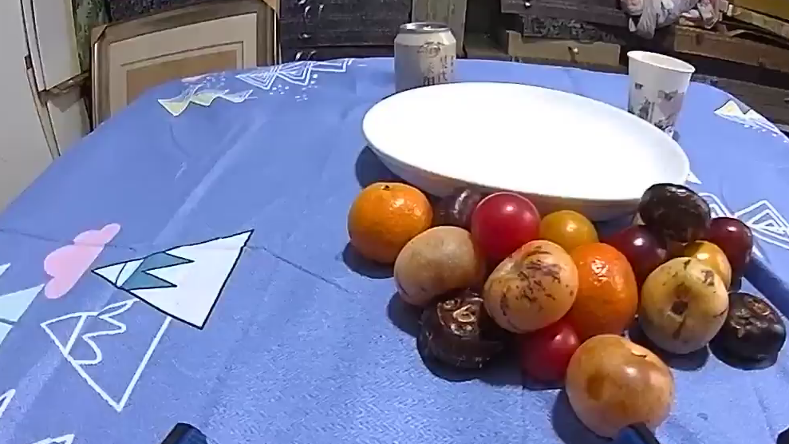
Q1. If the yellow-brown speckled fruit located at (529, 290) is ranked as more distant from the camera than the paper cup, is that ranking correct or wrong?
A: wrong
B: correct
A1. A: wrong

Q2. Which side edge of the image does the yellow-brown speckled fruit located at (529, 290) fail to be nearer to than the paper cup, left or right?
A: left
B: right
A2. B: right

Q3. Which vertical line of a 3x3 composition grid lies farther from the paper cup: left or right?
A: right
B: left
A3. B: left

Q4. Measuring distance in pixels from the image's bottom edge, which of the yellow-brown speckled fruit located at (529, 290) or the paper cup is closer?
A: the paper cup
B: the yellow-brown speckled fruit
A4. B: the yellow-brown speckled fruit

